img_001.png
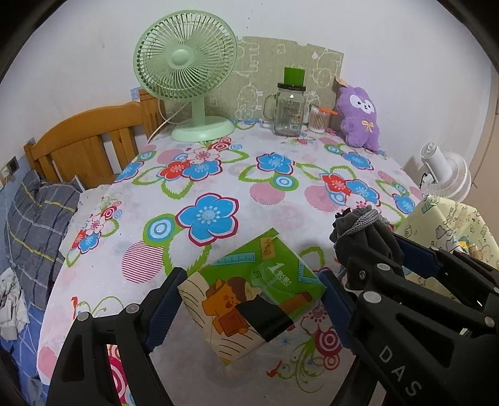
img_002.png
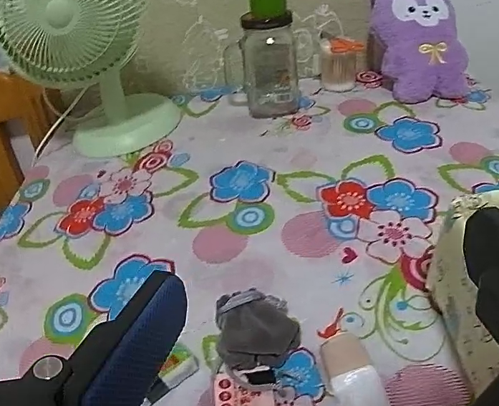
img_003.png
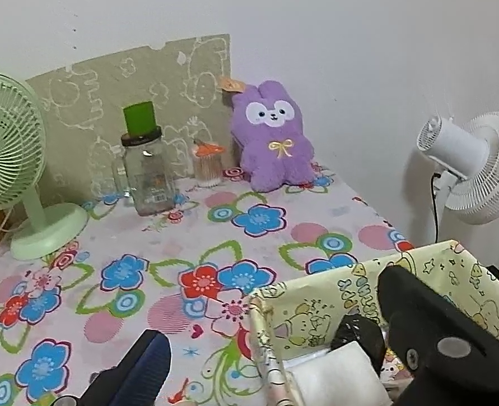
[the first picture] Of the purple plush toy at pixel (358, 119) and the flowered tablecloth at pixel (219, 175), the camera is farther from the purple plush toy.
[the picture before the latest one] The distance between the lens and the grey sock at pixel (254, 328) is 29.1 cm.
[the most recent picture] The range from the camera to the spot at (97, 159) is 66.7 cm.
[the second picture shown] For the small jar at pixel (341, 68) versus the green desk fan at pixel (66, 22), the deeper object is the small jar.
